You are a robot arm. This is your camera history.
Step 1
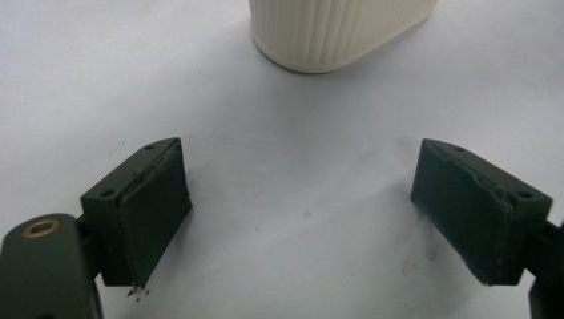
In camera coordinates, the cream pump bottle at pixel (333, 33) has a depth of 11.0 centimeters.
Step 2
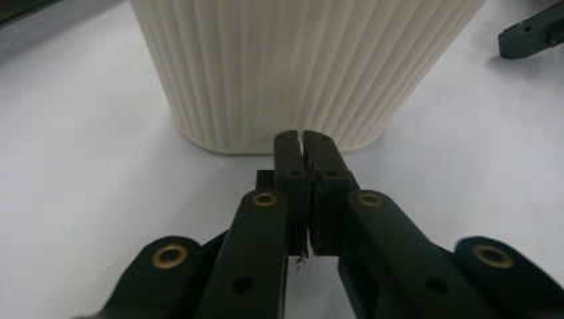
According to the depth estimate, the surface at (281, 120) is 9.6 centimeters from the camera.
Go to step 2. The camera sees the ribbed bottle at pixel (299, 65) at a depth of 7.7 centimeters.
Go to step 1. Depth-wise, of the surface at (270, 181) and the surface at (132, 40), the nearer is the surface at (270, 181).
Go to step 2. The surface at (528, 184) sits 13.4 centimeters from the camera.
